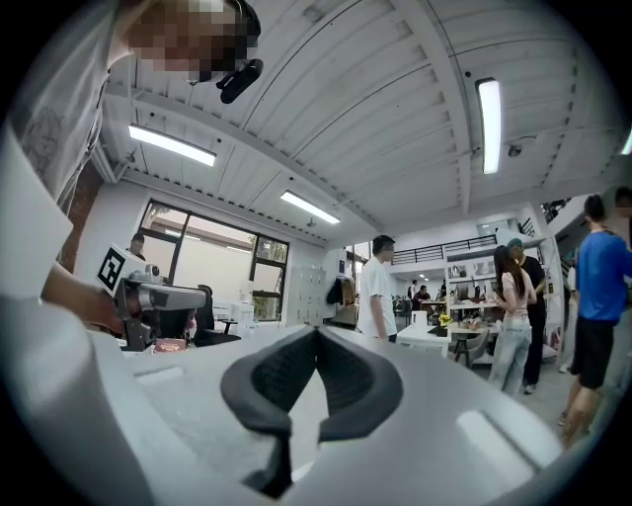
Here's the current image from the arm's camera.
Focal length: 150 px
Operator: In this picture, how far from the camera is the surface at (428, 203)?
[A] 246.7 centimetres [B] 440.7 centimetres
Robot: A
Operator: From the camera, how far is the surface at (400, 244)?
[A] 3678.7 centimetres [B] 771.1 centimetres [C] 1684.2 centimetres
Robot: B
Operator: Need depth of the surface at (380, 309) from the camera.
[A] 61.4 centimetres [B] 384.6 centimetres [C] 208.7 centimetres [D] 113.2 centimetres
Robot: D
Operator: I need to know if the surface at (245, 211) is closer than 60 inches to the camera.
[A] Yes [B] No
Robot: B
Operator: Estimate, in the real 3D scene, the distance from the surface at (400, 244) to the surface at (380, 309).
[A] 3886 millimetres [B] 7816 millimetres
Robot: B
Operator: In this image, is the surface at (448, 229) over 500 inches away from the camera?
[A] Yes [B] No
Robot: B
